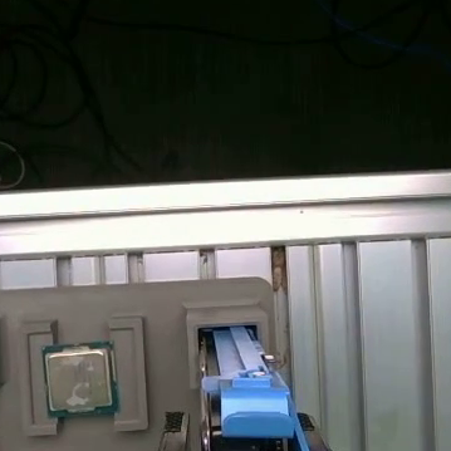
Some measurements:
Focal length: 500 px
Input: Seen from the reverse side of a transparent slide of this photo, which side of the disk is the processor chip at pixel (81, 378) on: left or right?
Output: Right.
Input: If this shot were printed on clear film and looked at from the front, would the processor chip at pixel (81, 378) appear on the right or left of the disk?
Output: Left.
